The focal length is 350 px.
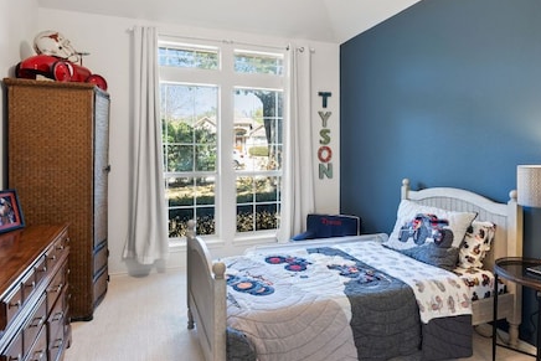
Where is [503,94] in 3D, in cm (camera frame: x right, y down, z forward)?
(175, -65, 253)

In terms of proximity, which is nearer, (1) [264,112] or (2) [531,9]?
(2) [531,9]

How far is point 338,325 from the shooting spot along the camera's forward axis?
2.03 m

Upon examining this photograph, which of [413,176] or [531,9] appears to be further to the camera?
[413,176]

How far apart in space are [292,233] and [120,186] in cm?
208

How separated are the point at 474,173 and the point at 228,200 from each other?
105 inches

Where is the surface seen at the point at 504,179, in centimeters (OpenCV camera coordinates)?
(174, -2, 256)

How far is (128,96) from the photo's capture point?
12.4 feet

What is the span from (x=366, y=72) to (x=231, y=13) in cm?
174

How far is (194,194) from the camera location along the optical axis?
4.28 meters

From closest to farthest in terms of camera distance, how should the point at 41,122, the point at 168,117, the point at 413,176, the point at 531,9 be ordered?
the point at 531,9
the point at 41,122
the point at 413,176
the point at 168,117

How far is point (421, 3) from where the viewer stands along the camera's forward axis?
3.16 metres

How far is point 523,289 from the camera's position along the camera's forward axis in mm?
2479

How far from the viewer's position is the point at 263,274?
2.47 m

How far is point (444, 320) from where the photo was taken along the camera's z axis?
7.32 ft

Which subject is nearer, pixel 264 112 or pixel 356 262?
pixel 356 262

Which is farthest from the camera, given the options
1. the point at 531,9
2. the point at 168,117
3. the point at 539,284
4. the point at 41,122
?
the point at 168,117

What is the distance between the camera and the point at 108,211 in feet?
12.5

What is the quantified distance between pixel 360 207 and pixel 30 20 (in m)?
4.02

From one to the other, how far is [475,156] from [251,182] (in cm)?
258

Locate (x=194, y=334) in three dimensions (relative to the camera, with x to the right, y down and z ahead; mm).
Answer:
(-577, 1156, 2760)

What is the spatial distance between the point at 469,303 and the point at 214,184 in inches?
116

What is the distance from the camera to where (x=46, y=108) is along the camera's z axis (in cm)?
269
